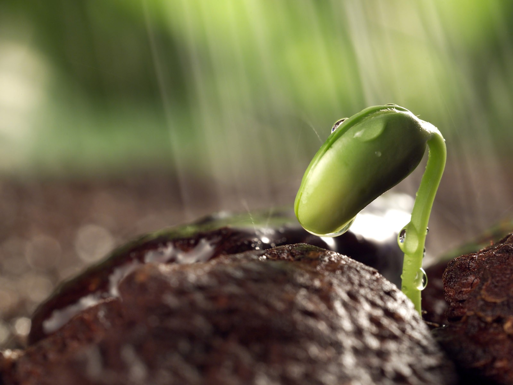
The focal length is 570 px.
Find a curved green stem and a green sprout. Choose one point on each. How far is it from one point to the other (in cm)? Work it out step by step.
Curved green stem: pixel (422, 220), depth ≈ 7.3 cm
Green sprout: pixel (371, 175), depth ≈ 6.7 cm
Offset across the image ≈ 1.0 cm
Depth offset = 7.3 - 6.7 = 0.6 cm
Distance = sqrt(offset across the image^2 + depth offset^2) = sqrt(1.0^2 + 0.6^2) = 1.2 cm
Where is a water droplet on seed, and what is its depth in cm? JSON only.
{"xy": [337, 232], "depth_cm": 7.5}
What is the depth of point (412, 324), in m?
0.060
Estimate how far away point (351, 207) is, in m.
0.069
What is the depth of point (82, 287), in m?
0.093
